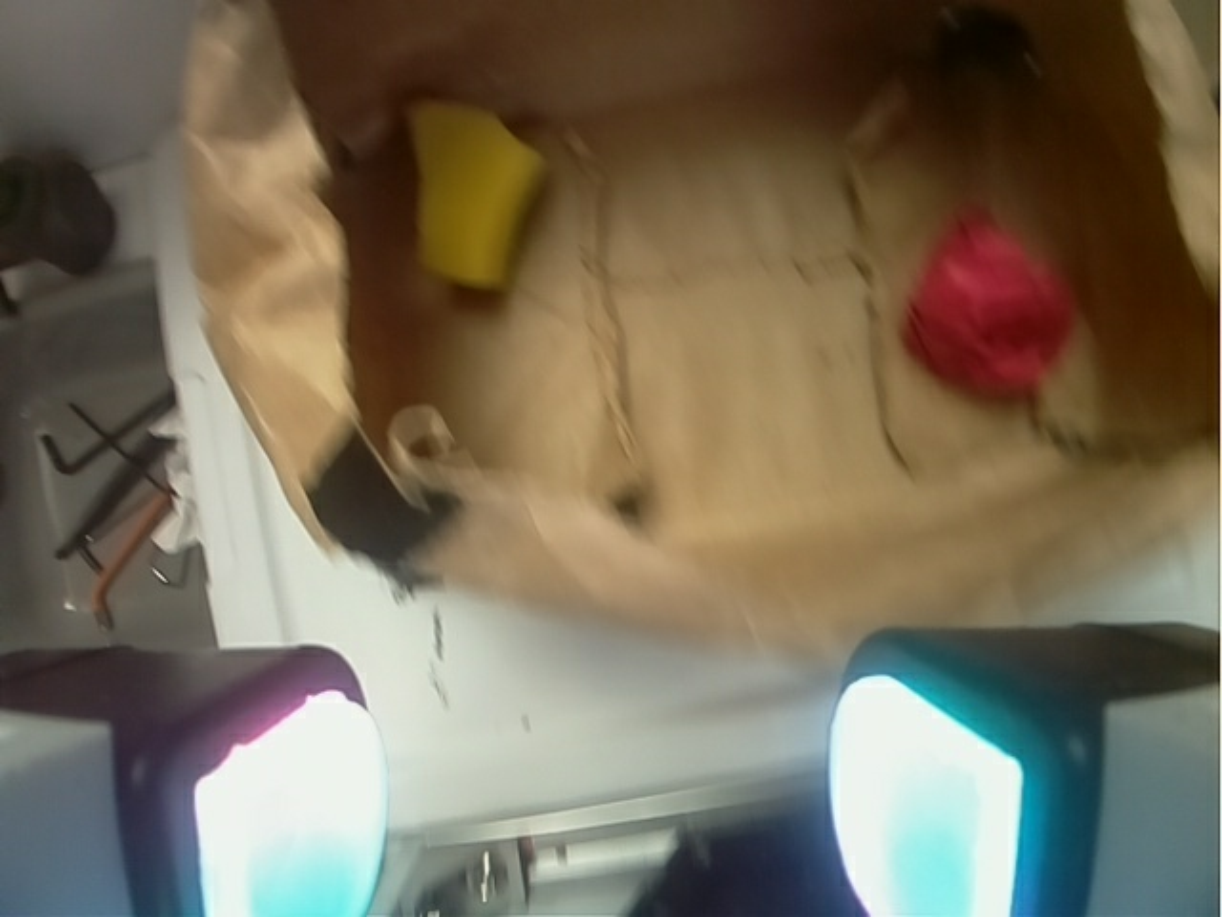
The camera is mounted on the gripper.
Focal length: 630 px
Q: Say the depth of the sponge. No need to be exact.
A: 242 millimetres.
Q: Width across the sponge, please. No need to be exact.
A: 46 millimetres.
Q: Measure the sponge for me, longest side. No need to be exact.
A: 73 millimetres.
